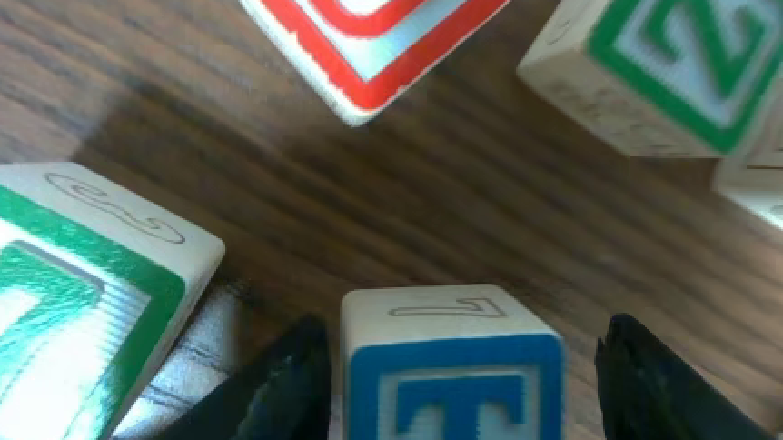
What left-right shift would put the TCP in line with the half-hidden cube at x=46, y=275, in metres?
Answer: Roughly 0.047 metres to the left for the half-hidden cube at x=46, y=275.
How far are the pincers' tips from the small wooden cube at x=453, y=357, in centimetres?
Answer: Approximately 1.7 centimetres.
